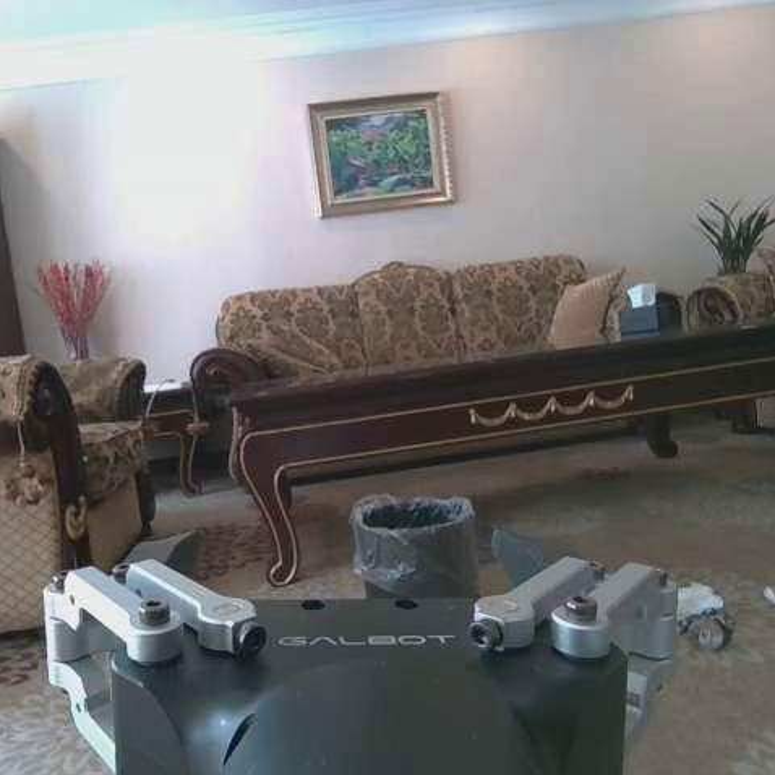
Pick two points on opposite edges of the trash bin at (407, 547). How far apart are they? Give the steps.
Physical size ≈ 21.8 cm
Edges: (355, 547), (475, 547)
Size in pixels = 475 - 355 = 120 px
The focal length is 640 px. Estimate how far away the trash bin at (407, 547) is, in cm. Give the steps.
Distance = focal length · physical size / size in pixels = 640 · 21.8 / 120 = 116.3 cm
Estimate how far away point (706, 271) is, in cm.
383.4
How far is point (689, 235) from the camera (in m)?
3.861
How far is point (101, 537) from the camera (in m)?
1.736
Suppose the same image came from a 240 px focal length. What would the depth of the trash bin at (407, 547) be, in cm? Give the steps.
Distance = focal length · physical size / size in pixels = 240 · 21.8 / 120 = 43.6 cm
